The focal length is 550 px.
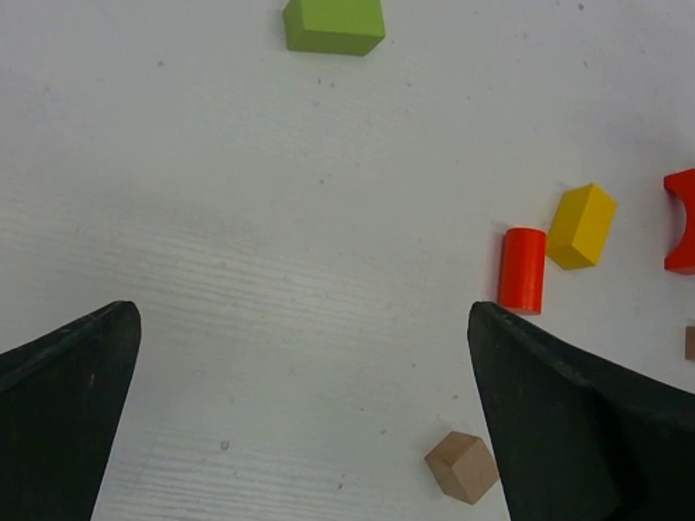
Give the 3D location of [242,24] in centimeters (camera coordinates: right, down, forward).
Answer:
(-5.6, -12.5, 28.5)

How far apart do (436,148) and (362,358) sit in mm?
134

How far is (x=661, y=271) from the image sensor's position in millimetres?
414

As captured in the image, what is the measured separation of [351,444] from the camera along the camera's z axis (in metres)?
0.28

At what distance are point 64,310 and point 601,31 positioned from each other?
0.42 m

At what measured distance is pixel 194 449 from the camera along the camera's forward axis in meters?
0.24

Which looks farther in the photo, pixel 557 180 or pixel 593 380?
pixel 557 180

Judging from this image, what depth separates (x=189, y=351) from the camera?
0.817 ft

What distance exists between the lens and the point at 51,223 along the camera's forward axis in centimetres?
23.1

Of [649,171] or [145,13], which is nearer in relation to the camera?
[145,13]

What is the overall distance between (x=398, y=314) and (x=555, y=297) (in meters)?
0.12

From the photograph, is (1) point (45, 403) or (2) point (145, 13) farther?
(2) point (145, 13)

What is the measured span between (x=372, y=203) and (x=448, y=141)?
0.07 meters

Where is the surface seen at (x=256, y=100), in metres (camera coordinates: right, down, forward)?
(-0.047, -0.083, 0.282)

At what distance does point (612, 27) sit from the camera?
0.42 m

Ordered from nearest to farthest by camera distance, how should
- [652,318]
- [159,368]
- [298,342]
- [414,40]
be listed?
[159,368]
[298,342]
[414,40]
[652,318]

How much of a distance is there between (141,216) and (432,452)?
0.19 meters

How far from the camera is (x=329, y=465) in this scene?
0.27 meters

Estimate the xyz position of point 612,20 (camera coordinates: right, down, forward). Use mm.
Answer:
(206, -187, 426)

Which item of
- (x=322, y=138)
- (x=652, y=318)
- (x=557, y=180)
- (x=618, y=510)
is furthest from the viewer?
(x=652, y=318)

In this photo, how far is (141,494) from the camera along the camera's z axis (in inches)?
9.13

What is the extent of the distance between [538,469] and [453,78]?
0.29m

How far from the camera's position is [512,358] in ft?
0.39
